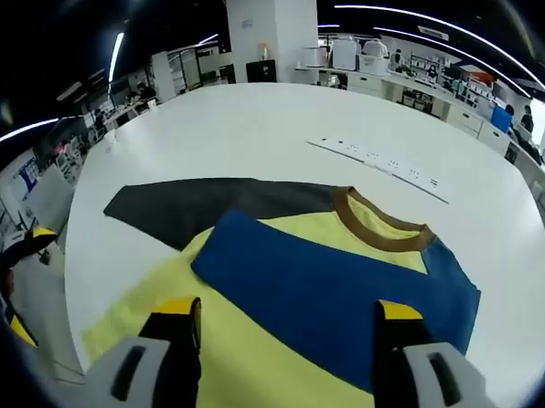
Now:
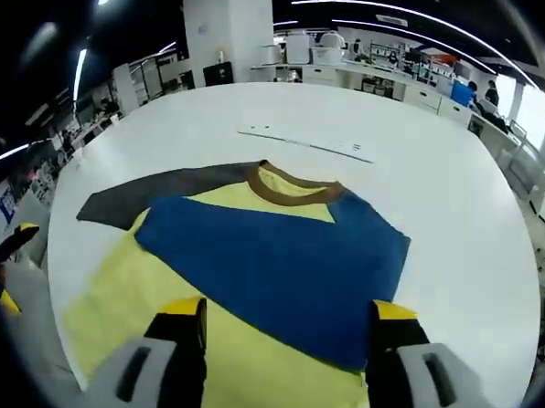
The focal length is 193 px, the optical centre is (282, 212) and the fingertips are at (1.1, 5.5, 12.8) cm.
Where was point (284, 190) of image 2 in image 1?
[379, 229]
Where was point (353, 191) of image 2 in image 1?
[438, 236]
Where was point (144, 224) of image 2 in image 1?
[204, 249]
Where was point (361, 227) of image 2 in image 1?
[448, 281]
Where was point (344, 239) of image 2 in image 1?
[435, 294]
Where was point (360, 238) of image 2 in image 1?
[448, 294]
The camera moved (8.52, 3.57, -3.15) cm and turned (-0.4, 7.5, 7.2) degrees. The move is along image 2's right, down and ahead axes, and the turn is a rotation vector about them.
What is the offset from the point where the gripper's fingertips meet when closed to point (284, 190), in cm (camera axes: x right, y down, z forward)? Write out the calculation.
Same point in image 1: (379, 229)
Lens distortion: too large to triangulate
Depth by eye ≈ 25.1 cm
Right of the camera = (x − centre x) × depth / focal length = (284 − 282) × 25.1 / 193 = 0.3 cm
Down from the camera = (y − centre y) × depth / focal length = (190 − 212) × 25.1 / 193 = -2.9 cm
Offset = (right, down, depth) − fingertips = (0.3, -2.9, 25.1) − (1.1, 5.5, 12.8) = (-0.8, -8.4, 12.3) cm
Would the fingertips close on that exact spot? no
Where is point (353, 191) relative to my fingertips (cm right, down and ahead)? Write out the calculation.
Same point in image 1: (438, 236)
Lens distortion: too large to triangulate
Depth by eye ≈ 25.1 cm
Right of the camera ≈ 9.6 cm
Down from the camera ≈ -2.9 cm
Offset = (right, down, depth) − fingertips = (9.6, -2.9, 25.1) − (1.1, 5.5, 12.8) = (8.5, -8.4, 12.3) cm
Would the fingertips close on that exact spot? no
